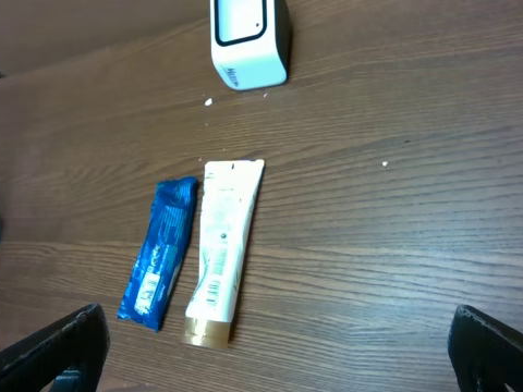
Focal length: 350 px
- What is the forward (approach-axis) distance from the jaw tips to the blue packet at (162, 250)? Answer in a sentence.
- It's 11 in.
- Distance of the white tube at (232, 175) from the gripper fingertips? Tell me briefly.
- Looks like 13 in.
- need to line the fingers up with the blue packet at (162, 250), which way, left or right? Tell me briefly.
- My answer: left.
